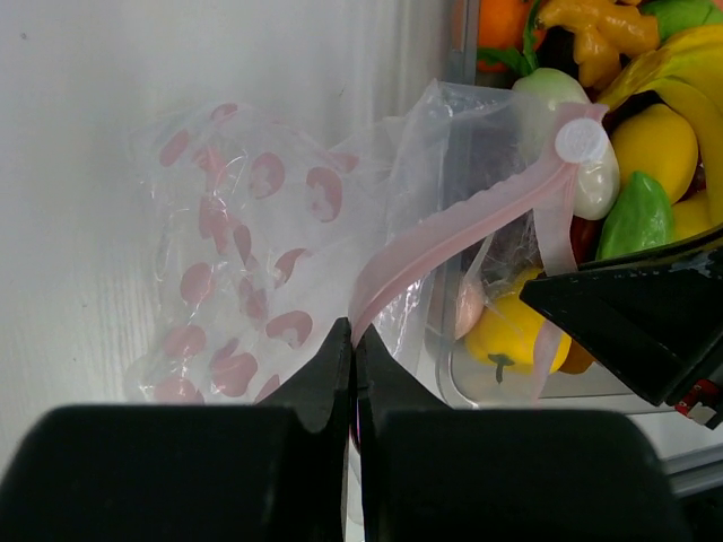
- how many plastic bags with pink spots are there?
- there is one spotted plastic bag.
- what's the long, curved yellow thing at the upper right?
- a toy banana
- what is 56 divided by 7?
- it's 8
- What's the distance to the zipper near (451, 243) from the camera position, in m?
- 0.138 metres
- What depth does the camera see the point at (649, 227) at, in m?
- 0.323 metres
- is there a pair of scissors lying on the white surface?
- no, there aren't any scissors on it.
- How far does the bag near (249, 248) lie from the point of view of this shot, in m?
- 0.347 metres
